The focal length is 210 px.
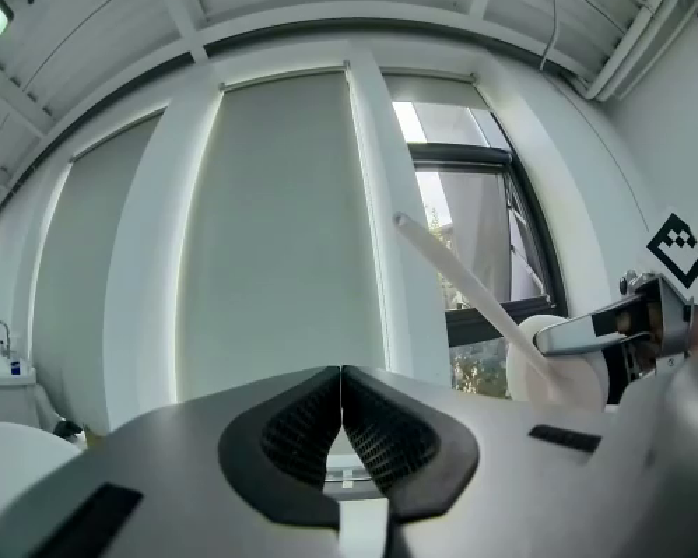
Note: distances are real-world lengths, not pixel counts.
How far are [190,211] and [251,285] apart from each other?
20.09 inches

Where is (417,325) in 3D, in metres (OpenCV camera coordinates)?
(0.178, 0.121, 0.533)

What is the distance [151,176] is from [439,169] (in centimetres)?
152.7

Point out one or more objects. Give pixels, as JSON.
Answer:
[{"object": "handle", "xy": [460, 279]}]

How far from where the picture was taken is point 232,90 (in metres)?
0.985

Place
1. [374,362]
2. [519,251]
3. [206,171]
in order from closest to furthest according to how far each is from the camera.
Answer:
[374,362]
[206,171]
[519,251]

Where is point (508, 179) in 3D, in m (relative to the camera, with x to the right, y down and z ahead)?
(0.977, -0.590, 1.034)

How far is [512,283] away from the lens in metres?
1.126

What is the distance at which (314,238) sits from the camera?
30.51 inches

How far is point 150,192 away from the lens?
68.4 cm

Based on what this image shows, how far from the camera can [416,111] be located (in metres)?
1.139

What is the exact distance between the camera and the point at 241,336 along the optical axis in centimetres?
71.3

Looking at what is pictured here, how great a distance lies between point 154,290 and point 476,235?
5.386 feet

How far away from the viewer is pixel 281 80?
0.984 m

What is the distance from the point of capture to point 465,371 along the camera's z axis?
103.9cm

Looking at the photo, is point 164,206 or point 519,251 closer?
point 164,206

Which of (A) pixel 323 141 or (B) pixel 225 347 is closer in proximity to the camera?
(B) pixel 225 347

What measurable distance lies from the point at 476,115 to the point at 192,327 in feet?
6.885
